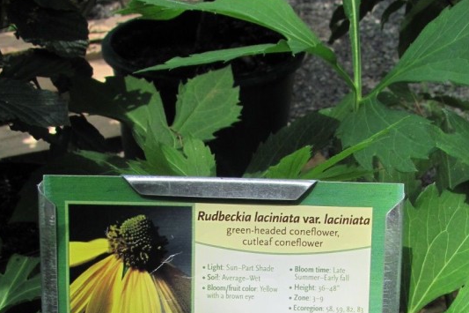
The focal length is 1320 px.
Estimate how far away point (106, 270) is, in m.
0.772
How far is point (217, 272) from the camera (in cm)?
76.7
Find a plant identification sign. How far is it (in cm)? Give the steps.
Pixel: (222, 301)
Edges: (47, 290), (395, 311)
Span in the image = sqrt((395 - 47)^2 + (311 - 290)^2) = 349 px
Physical span ≈ 20.4 cm
Depth = focal length * physical span / span in the image = 1320 * 20.4 / 349 = 77.2 cm
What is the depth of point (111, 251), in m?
0.769
